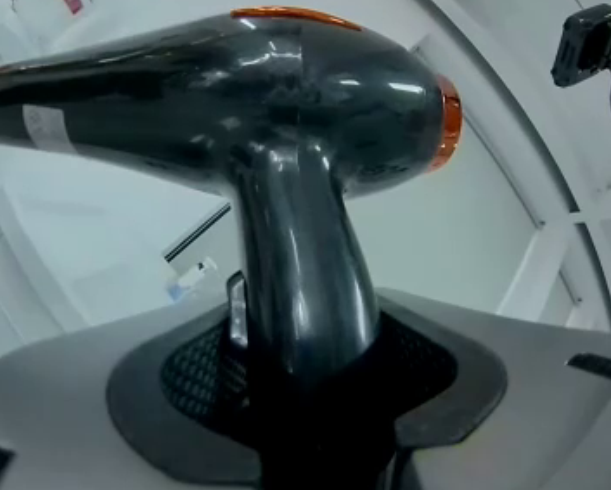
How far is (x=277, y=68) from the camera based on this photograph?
0.245 feet

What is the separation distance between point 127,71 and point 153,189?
89.2 centimetres

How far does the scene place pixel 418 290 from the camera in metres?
1.32

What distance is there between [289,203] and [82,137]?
0.10 metres

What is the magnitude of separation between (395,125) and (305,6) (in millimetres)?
1372

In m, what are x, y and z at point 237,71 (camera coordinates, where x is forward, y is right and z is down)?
(0.074, -0.024, -0.058)

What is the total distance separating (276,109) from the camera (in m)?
0.08

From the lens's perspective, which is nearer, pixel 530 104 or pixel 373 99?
pixel 373 99

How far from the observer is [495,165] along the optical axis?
57.69 inches

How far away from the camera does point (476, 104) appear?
1.29 meters

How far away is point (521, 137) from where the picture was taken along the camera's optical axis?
1314 millimetres

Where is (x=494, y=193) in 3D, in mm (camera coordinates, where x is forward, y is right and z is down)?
(1460, 1210, -265)

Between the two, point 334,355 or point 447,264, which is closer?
point 334,355

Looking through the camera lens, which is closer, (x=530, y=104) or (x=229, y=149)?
(x=229, y=149)

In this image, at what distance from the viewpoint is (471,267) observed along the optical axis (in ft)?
4.66

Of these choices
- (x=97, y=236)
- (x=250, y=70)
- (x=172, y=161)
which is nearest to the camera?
(x=250, y=70)

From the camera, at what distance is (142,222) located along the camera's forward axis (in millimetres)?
829

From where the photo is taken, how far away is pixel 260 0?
0.86 metres

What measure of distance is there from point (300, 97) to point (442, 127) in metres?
0.07

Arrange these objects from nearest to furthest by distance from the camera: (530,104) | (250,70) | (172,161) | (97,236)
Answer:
(250,70) < (172,161) < (97,236) < (530,104)

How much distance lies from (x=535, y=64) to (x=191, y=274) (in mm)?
2017

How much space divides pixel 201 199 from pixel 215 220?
0.18 m

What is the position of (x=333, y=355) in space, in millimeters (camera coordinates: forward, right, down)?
(87, 9, 37)
